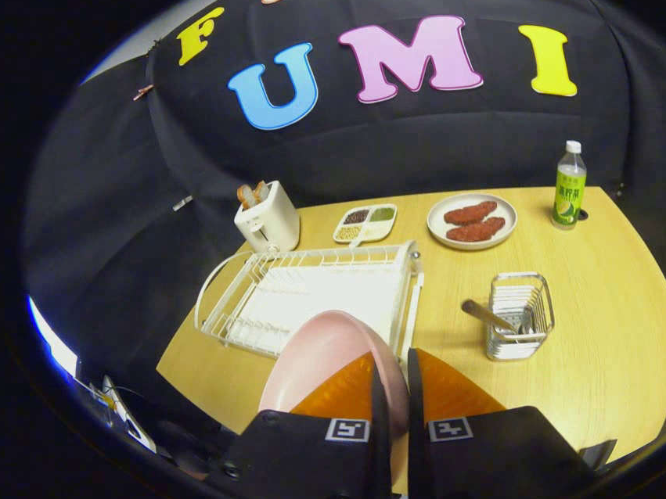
[request] what is distance of the pink plate at x=318, y=357 to the camera
[reply] about 20.8 cm
[request] More than 51 cm between the camera and the spot at pixel x=229, y=253? Write 1 for yes and 0 for no.
[reply] 1
[request] Give the depth of the spot at pixel x=284, y=291 relative to the camera.
[reply] about 56.2 cm
[request] The spot at pixel x=425, y=77: more than 100 cm from the lens or not? Write 1 for yes and 0 for no.
[reply] 0
[request] How far is the spot at pixel x=446, y=306 from me, looking through this camera?
[reply] about 37.3 cm
[request] What is the Euclidean distance between the spot at pixel x=425, y=77 and the spot at pixel x=499, y=350?
[reply] about 72.6 cm
